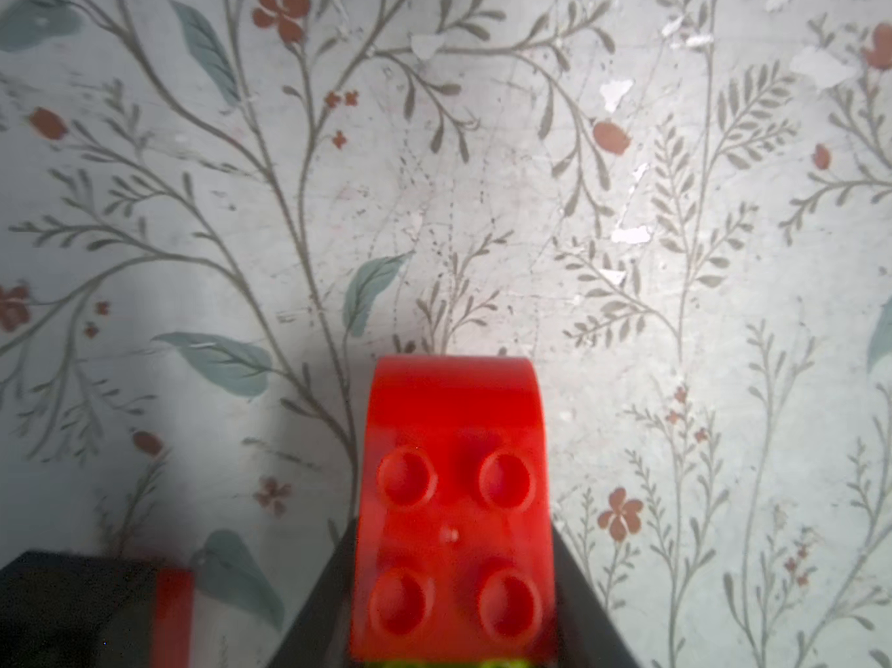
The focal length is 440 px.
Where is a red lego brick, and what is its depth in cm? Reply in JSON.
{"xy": [454, 527], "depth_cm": 7.1}
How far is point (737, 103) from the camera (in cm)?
12.1
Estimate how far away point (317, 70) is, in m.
0.117
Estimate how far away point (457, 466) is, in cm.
7.3
